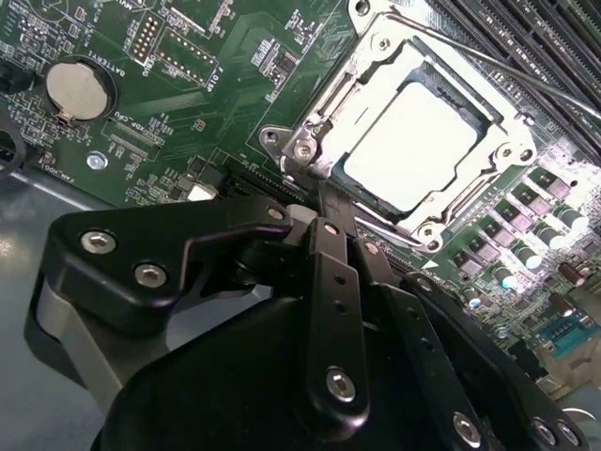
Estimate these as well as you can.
Query: Could a parallel gripper set to 100 mm close around the cpu? (Y/N)
Result: Y
Query: How far is it from the cpu at x=420, y=146 over to the coin battery at x=75, y=89? Tell me briefly.
Result: Roughly 129 mm in a straight line.
Query: Estimate the distance from the camera to the green motherboard. Tell me briefly.
Result: 133 mm from the camera.
